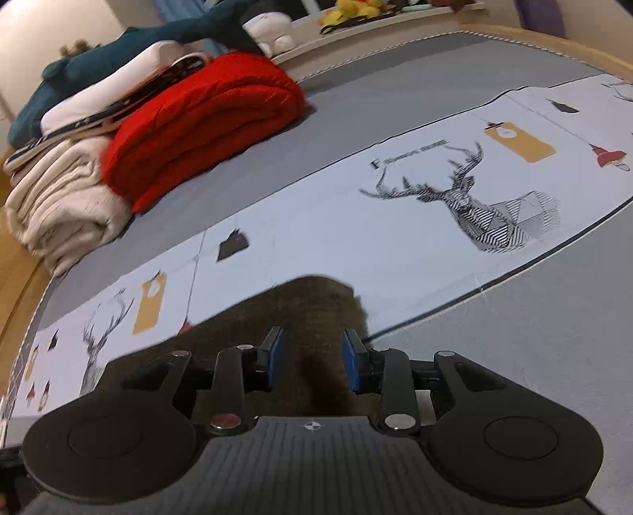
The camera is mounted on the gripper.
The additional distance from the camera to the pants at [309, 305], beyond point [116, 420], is 16.5 cm.
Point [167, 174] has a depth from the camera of 71.9 cm.
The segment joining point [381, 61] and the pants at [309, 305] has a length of 103.2 cm.
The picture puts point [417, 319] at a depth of 23.6 cm.
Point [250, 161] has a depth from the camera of 63.7 cm.
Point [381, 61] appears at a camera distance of 86.2 cm.
